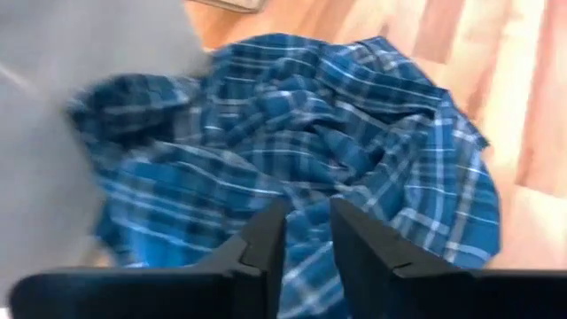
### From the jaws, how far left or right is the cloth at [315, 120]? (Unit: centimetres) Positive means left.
-1.8

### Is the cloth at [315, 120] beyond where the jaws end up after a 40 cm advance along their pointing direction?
no

